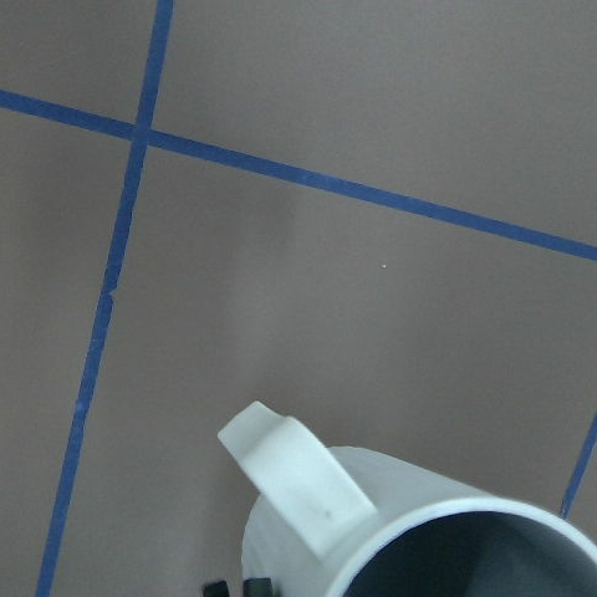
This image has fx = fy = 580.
The real width of the handle is roughly 2cm.
The length of the handle is about 5cm.
From the viewpoint of this photo, the handle is 16cm away.
